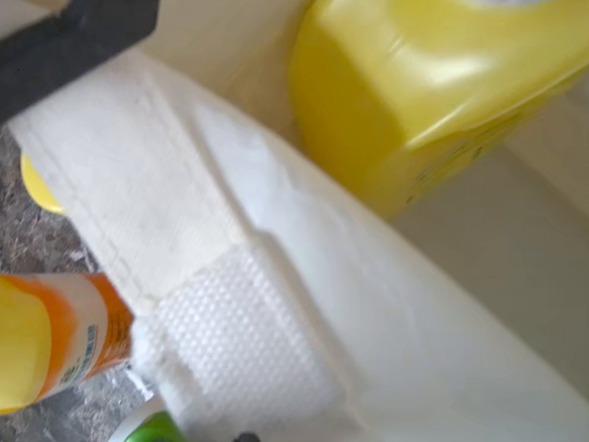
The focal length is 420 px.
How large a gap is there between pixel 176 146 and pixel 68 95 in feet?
0.08

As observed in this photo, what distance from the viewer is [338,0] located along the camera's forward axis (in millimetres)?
132

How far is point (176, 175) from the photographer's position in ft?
0.29

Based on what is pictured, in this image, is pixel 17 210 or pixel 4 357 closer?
pixel 4 357

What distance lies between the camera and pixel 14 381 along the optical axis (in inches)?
5.32

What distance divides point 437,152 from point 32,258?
352mm

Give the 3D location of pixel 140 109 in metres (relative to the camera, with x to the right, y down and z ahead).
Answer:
(-0.033, -0.022, 0.084)

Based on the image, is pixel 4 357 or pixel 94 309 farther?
pixel 94 309

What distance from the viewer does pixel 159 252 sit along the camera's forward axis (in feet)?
0.30

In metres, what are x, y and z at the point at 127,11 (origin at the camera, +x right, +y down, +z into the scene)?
(-0.029, -0.034, 0.069)

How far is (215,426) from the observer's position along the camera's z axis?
0.09 metres

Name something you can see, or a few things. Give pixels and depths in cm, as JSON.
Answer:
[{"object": "squat yellow plastic pump bottle", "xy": [448, 59], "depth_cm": 12.1}]

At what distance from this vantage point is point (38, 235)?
34.9 cm

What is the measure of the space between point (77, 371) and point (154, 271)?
116mm

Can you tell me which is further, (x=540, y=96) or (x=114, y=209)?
(x=540, y=96)

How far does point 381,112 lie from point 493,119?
28mm

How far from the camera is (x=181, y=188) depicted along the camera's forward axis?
8.9 centimetres

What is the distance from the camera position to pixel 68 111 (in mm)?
79
